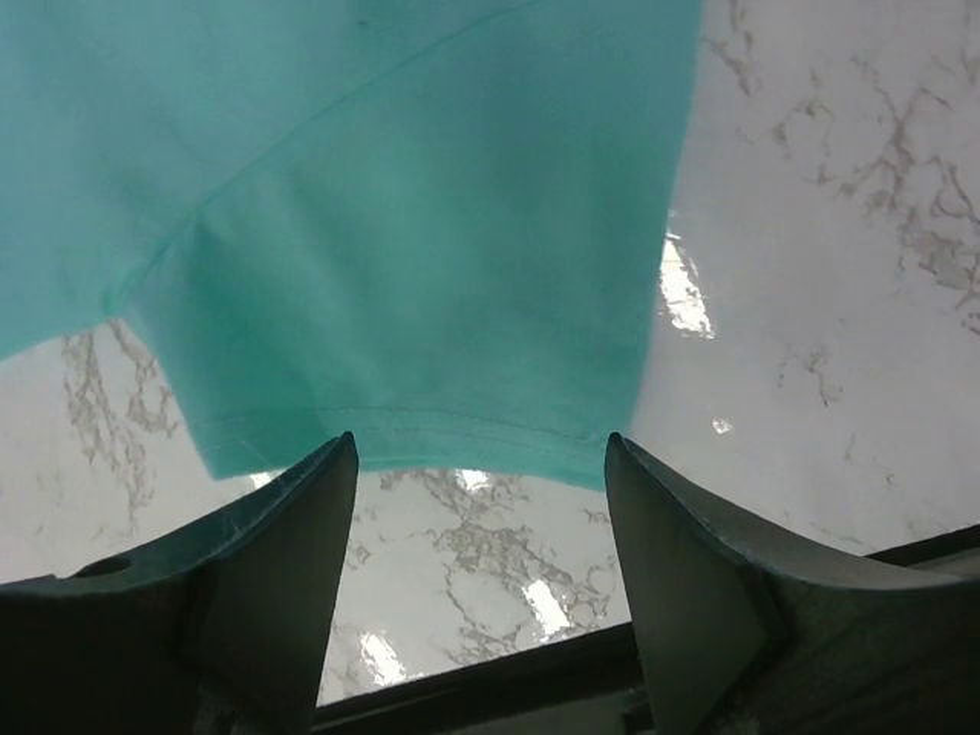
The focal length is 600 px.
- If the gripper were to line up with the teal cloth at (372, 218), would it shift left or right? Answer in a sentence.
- Aligning the TCP with the teal cloth at (372, 218) requires a shift to the left.
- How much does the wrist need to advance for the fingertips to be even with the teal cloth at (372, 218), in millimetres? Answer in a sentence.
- Looking down the gripper's axis, the fingertips are behind the teal cloth at (372, 218) by 63 mm.
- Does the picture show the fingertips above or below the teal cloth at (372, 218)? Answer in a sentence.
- The fingertips appear below the teal cloth at (372, 218) in the picture.
